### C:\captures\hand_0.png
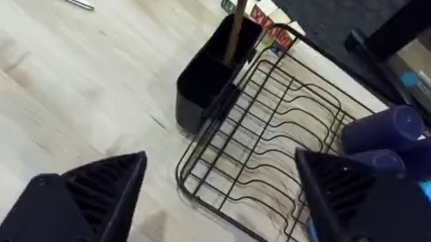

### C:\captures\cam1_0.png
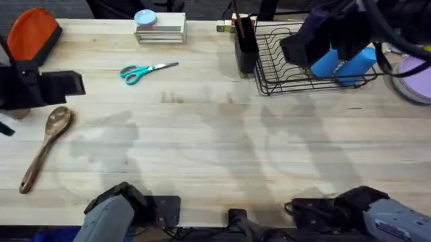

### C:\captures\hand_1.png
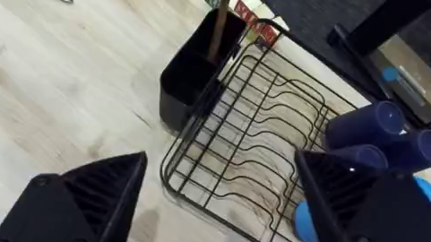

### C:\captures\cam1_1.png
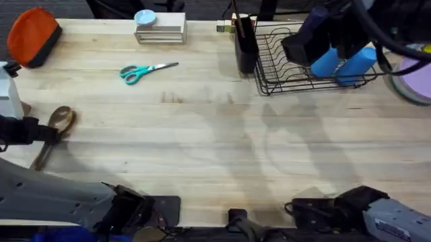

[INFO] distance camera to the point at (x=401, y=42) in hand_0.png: 61.1 inches
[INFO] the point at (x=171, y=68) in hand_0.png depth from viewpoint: 21.3 inches
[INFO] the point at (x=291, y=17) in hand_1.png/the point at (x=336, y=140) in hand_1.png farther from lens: the point at (x=291, y=17) in hand_1.png
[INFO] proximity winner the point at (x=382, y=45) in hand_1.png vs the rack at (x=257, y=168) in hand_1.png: the rack at (x=257, y=168) in hand_1.png
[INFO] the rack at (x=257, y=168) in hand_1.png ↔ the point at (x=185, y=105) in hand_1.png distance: 7.7 inches
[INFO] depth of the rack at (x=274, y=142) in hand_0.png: 21.2 inches
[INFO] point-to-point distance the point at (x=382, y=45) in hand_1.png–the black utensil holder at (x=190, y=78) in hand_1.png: 64.2 inches
